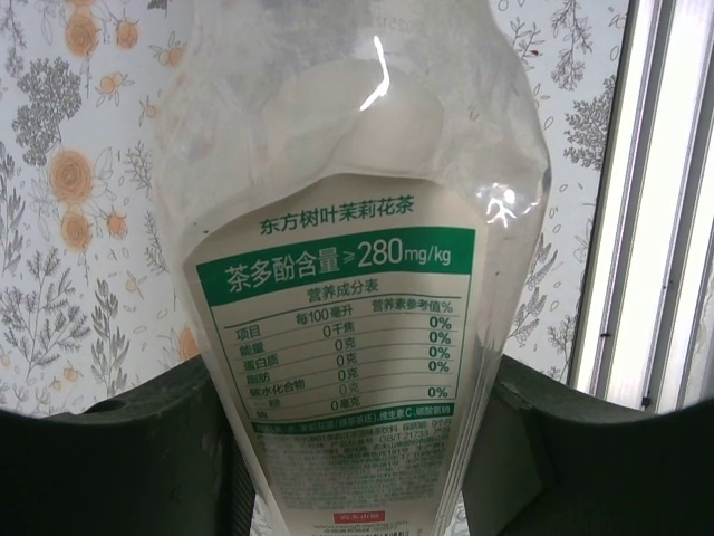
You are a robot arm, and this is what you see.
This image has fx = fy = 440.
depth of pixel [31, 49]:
13 inches
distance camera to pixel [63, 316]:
14 inches
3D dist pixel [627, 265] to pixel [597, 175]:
2 inches
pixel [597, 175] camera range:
10 inches
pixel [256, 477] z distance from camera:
4 inches
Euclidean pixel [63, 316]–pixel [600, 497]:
16 inches
